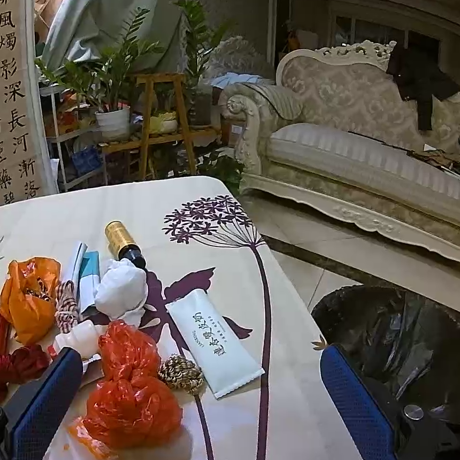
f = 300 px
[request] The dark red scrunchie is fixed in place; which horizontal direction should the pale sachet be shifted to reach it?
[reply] left
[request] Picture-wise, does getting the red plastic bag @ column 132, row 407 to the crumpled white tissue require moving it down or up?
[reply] up
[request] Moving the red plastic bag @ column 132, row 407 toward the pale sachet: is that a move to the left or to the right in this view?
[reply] right
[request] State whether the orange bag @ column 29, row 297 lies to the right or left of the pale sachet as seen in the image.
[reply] left
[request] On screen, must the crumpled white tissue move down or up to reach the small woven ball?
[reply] down
